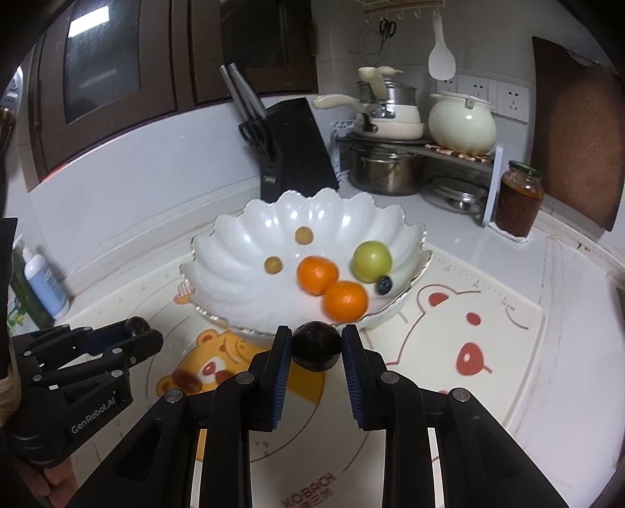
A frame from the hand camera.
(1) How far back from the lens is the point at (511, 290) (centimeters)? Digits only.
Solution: 25.8
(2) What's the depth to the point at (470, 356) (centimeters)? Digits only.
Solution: 19.7
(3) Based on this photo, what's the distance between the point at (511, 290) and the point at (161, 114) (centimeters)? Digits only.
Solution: 71.7
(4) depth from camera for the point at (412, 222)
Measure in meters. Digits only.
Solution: 0.429
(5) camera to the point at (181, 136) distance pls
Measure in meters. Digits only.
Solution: 0.369
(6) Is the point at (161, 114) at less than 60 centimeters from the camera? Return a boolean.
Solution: true
